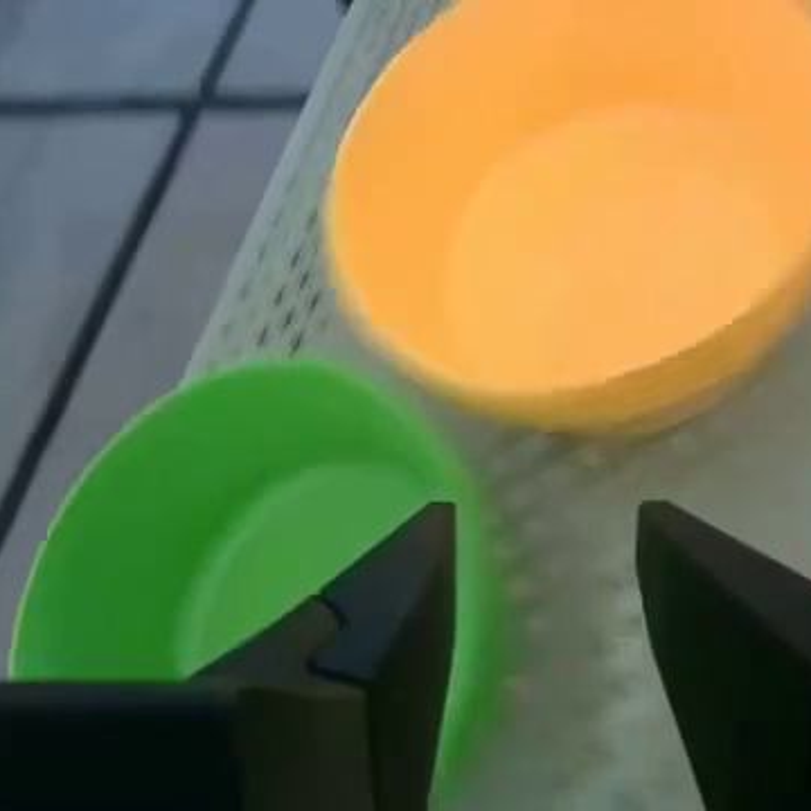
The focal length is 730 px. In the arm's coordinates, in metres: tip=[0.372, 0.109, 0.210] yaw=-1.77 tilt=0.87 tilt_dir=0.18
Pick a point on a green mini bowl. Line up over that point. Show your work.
Green mini bowl: at (266, 471)
Where the gripper would land: (729, 674)
Error right in the picture: about -0.109 m
Error up in the picture: about 0.048 m
Picture right, in the arm's axes = (cos(yaw), sin(yaw)) = (cos(-1.77), sin(-1.77)) = (-0.198, -0.980)
Picture up, in the arm's axes = (-sin(yaw), cos(yaw)) = (0.980, -0.198)
Move = error right * picture right + error up * picture up = -0.109 * (-0.198, -0.980) + 0.048 * (0.980, -0.198) = (0.069, 0.097) m
New position = tip + move = (0.372, 0.109) + (0.069, 0.097) = (0.441, 0.206) m
Length of the move = sqrt(0.069^2 + 0.097^2) = 0.119 m
Already lined up (within 0.02 m)? 0.119 >= 0.02, so no
